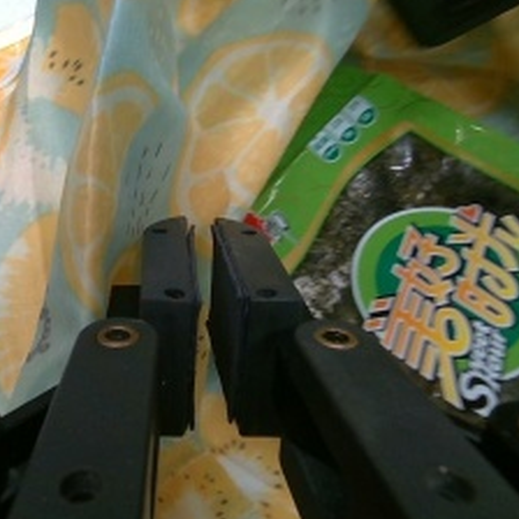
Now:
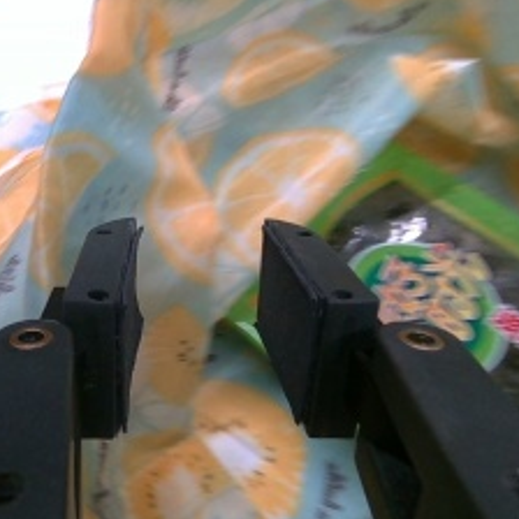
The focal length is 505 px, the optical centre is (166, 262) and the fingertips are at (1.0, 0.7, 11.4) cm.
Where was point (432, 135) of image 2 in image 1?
[449, 73]
